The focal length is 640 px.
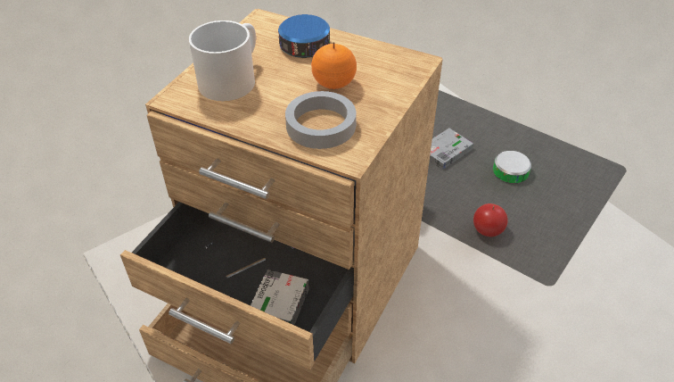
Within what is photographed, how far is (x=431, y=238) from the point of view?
4.606 ft

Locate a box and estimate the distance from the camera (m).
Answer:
(448, 148), 1.579 m

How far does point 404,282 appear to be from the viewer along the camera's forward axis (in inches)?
52.04

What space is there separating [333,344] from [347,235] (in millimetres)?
364

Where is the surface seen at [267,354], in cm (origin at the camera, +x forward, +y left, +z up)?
(119.5, 12.9, -30.5)

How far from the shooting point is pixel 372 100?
38.20 inches

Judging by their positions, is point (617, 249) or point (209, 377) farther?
point (617, 249)

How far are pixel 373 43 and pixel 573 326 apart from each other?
666mm

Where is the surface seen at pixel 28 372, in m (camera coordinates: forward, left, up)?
(2.011, 0.972, -0.571)

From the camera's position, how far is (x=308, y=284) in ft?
3.455

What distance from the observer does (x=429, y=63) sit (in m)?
1.037

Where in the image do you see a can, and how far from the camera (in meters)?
(303, 35), 1.034 meters

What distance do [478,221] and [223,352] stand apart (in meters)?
0.594

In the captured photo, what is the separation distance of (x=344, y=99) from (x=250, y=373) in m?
0.548

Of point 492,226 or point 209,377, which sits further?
point 492,226

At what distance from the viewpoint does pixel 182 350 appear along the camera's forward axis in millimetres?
1108

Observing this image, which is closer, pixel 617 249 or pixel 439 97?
pixel 617 249

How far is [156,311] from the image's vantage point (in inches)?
50.13

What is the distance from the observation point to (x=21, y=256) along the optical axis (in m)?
2.338
